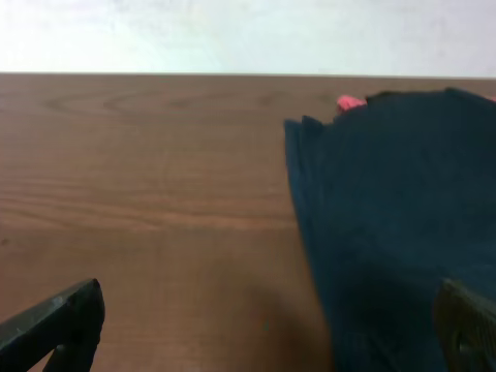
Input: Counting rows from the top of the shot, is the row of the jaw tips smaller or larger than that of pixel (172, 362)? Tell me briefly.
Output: The row number is smaller for the jaw tips.
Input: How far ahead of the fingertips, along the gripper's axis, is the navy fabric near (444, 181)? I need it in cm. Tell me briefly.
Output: Close to 25.2 centimeters.
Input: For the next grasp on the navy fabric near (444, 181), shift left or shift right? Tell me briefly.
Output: Should be right.
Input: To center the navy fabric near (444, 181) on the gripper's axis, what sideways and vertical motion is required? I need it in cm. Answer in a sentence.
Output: The gripper should go 18.8 centimeters to the right and 7.2 centimeters down.
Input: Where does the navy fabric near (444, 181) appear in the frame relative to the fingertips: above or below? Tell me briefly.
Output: The navy fabric near (444, 181) appears above the fingertips in the frame.
